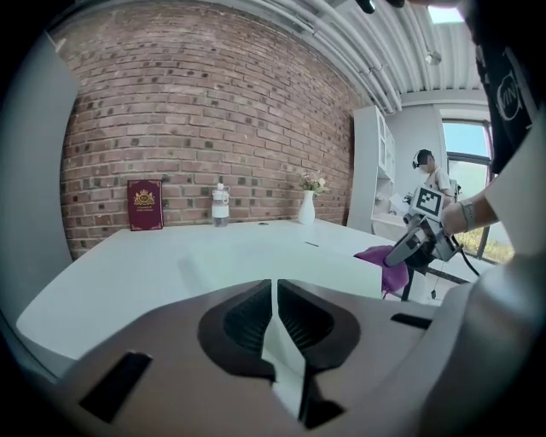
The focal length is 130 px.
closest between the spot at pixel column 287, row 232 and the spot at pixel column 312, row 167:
the spot at pixel column 287, row 232
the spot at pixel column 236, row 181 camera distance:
67.6cm
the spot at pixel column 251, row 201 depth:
74.5cm
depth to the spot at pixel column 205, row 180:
59.0cm
